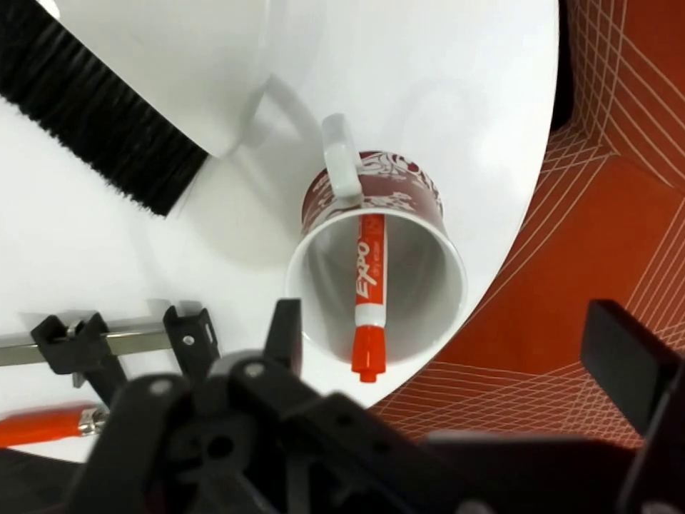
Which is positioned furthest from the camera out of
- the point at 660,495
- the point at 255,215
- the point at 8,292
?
the point at 8,292

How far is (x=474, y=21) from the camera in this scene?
0.938 ft

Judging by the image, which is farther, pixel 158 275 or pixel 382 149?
pixel 158 275

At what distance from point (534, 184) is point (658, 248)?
0.458 metres

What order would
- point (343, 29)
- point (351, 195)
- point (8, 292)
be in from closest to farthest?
point (351, 195)
point (343, 29)
point (8, 292)

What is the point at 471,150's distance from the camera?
1.055ft

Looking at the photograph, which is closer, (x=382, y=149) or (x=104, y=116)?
(x=104, y=116)

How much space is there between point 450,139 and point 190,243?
0.180 meters

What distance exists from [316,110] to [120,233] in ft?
0.502

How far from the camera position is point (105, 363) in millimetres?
373

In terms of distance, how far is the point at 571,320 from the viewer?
742mm

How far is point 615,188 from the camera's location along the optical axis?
2.133 feet

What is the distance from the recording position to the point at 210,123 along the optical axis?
0.906 ft

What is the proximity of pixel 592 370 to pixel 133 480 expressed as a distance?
0.128 meters

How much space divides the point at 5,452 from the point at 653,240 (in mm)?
1685

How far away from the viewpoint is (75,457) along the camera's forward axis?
0.446 m

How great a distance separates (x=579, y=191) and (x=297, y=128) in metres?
0.473

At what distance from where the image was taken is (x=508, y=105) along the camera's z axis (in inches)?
12.18

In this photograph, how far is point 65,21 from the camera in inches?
10.00

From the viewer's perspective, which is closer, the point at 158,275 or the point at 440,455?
the point at 440,455

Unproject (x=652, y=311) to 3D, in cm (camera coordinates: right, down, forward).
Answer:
(43.4, 7.7, 73.4)

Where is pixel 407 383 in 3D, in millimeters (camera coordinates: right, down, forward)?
(100, 193, 798)

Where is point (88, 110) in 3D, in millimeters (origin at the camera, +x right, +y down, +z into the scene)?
(-138, -80, 286)
